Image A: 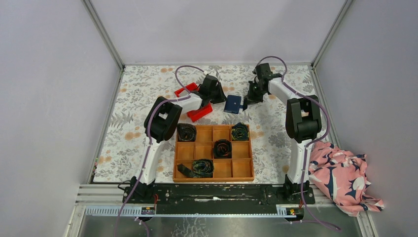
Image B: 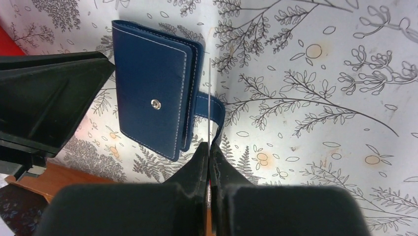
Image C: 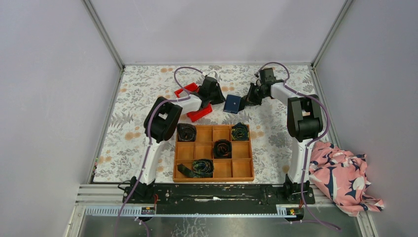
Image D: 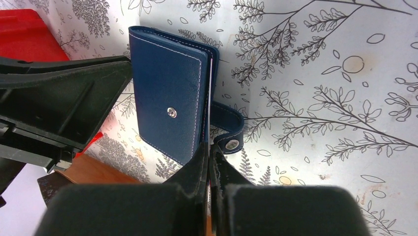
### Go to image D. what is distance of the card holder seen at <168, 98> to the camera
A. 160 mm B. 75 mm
A. 160 mm

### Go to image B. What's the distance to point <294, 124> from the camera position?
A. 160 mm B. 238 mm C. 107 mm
A. 160 mm

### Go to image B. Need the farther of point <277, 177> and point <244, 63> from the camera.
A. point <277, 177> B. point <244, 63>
A. point <277, 177>

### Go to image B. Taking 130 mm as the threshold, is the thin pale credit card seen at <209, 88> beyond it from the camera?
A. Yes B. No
A. Yes

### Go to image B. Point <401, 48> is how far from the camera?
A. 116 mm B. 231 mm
A. 116 mm

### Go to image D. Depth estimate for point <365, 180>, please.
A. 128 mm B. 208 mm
A. 128 mm

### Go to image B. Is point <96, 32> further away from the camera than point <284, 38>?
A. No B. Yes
B. Yes

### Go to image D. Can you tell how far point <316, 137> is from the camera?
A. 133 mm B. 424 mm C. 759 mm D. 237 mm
A. 133 mm

